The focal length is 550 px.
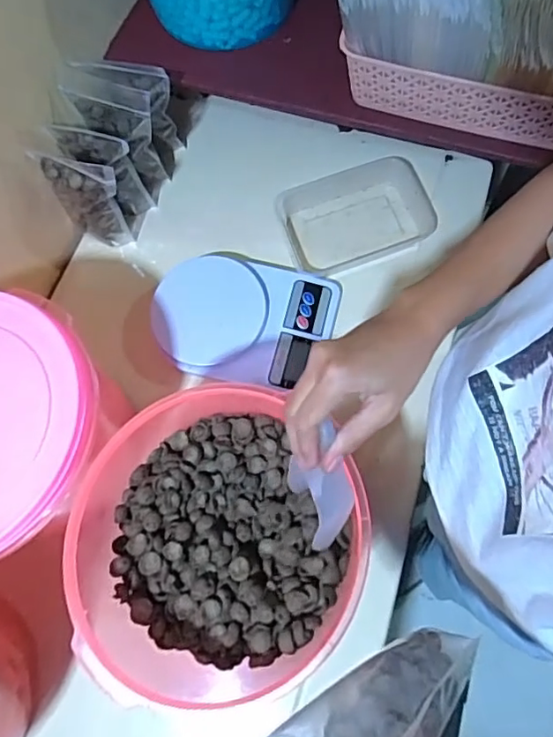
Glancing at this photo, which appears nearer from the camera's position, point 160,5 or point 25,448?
point 25,448

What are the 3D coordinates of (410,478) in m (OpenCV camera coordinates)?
(0.142, 0.108, 0.585)

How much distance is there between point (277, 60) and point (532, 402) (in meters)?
0.498

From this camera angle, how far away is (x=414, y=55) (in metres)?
0.466

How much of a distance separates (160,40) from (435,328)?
503 millimetres

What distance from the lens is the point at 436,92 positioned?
0.499m

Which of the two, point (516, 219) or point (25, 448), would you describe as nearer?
point (516, 219)

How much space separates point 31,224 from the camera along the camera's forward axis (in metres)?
0.626

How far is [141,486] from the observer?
48.4 centimetres

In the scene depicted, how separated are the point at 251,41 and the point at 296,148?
0.478ft

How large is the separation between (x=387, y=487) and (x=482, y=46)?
1.436 feet

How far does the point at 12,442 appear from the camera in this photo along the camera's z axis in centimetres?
45.6

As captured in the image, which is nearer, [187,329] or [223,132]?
[187,329]

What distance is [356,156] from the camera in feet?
2.229

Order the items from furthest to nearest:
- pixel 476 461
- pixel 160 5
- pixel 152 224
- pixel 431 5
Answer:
pixel 152 224
pixel 160 5
pixel 431 5
pixel 476 461

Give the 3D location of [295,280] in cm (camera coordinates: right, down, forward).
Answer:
(2.4, -10.4, 62.2)

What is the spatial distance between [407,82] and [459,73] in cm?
5.4

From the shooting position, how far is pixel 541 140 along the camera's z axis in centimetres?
51.3

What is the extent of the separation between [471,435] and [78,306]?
1.587 feet

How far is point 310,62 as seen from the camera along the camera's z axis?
1.933 feet

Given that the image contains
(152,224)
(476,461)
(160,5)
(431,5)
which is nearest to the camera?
(476,461)

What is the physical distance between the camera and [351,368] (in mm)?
328

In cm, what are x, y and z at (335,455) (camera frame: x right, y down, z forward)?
(3.8, 5.0, 35.1)
